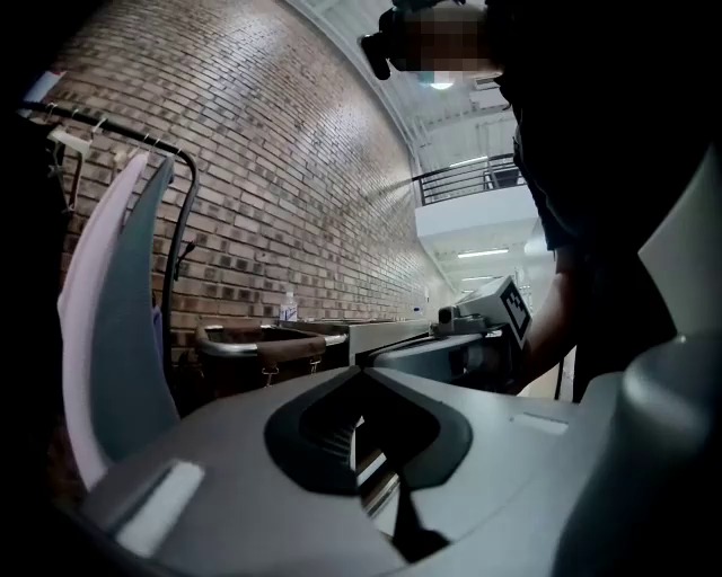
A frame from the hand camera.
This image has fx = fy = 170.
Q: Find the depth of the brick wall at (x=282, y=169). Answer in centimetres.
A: 78.4 cm.
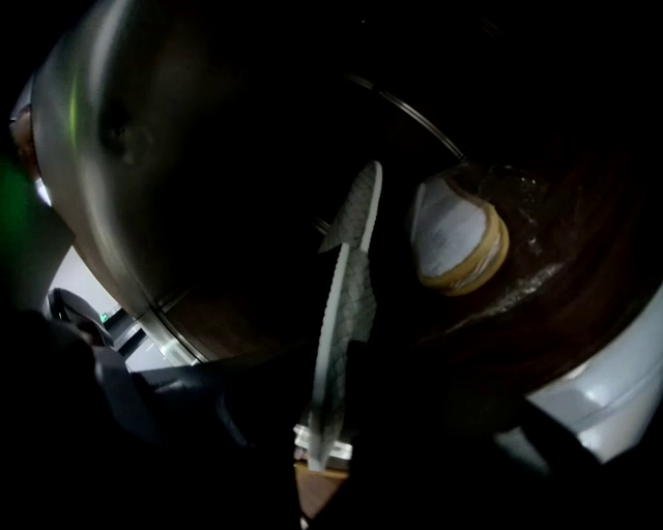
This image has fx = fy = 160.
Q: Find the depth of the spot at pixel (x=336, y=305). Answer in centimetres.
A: 9.7 cm.
